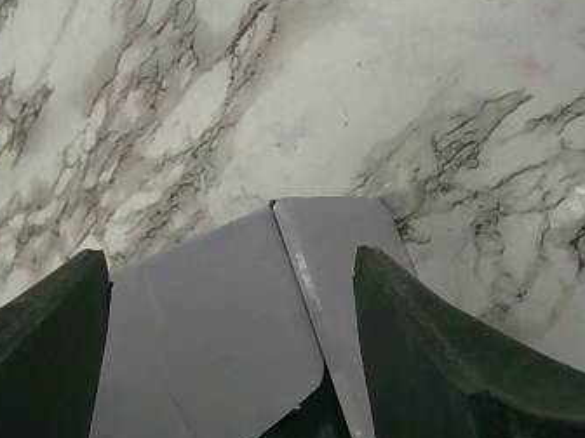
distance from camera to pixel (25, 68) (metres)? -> 0.450
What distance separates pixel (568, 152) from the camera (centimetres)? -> 21.9
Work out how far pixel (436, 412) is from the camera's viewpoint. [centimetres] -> 8.3
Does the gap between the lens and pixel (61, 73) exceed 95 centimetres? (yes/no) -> no
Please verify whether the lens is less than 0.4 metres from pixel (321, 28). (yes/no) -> yes
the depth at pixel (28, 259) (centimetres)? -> 45.1
